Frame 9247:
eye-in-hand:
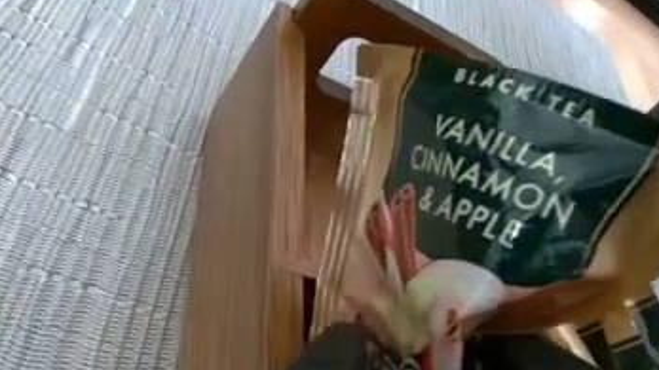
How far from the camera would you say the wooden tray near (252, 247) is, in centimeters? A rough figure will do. 13cm
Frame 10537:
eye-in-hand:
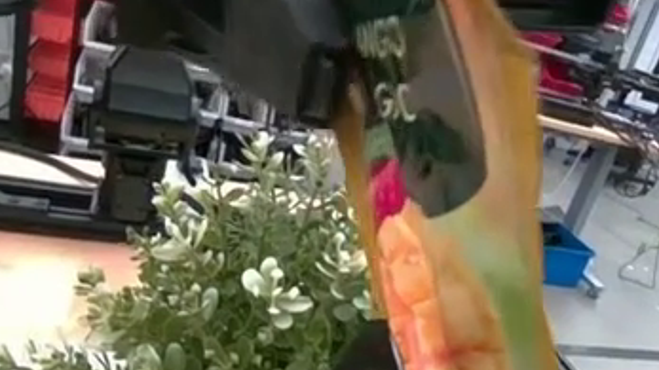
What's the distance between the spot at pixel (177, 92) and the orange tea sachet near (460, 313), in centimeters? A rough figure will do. 49cm
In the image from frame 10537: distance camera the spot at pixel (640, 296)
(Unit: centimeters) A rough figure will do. 289cm
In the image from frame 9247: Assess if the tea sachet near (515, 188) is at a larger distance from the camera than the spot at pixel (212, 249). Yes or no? no
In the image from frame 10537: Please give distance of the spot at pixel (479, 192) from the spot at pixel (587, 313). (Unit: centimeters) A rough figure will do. 282cm
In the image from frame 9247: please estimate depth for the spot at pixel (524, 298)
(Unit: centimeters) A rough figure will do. 8cm
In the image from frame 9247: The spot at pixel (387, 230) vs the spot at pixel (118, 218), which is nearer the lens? the spot at pixel (387, 230)
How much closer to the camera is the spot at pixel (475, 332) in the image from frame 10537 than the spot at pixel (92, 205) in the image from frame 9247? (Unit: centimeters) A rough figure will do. 10cm
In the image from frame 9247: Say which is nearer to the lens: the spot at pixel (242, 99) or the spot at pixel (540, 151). the spot at pixel (540, 151)
